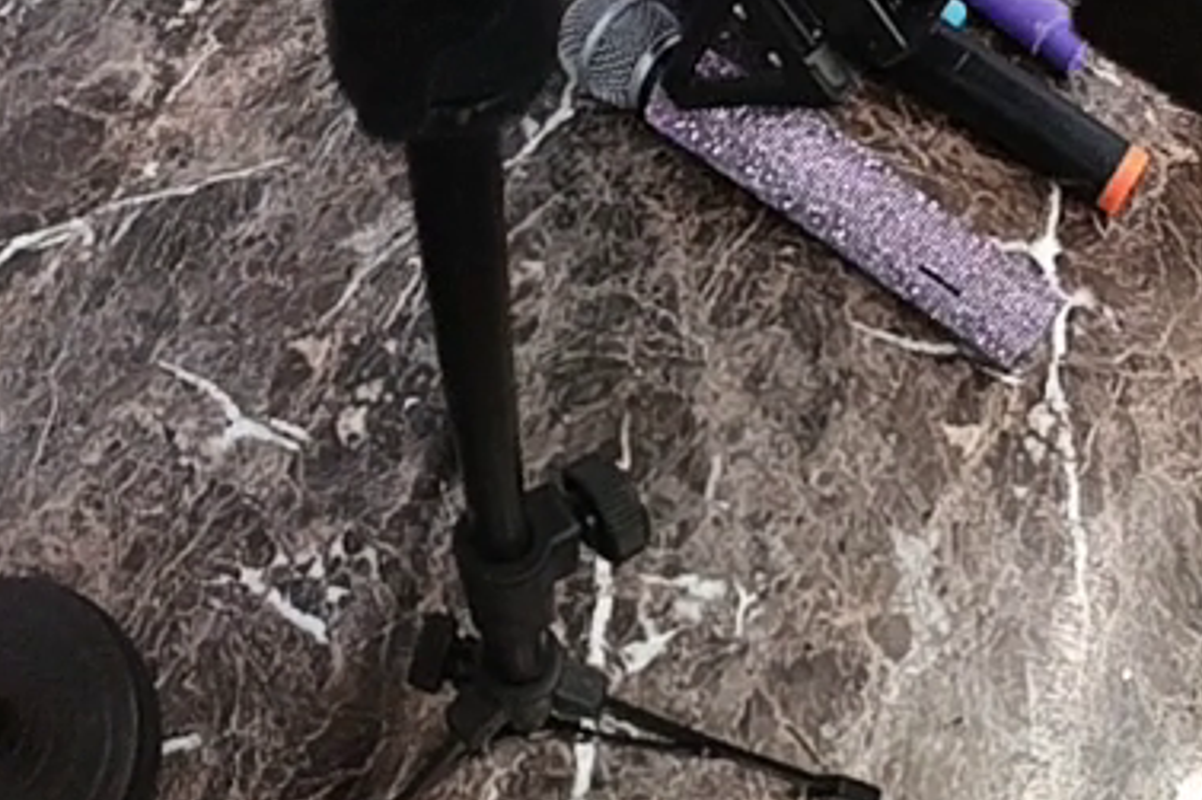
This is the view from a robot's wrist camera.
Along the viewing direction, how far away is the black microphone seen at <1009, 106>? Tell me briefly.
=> Somewhere near 468 millimeters.
